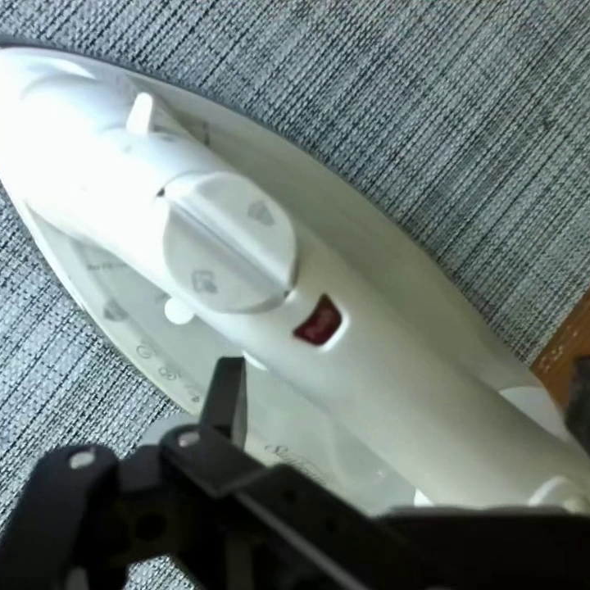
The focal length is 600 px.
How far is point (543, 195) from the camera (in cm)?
28.9
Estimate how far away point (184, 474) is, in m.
0.106
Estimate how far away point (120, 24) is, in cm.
22.5
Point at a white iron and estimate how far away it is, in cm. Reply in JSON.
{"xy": [222, 252], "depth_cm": 12.8}
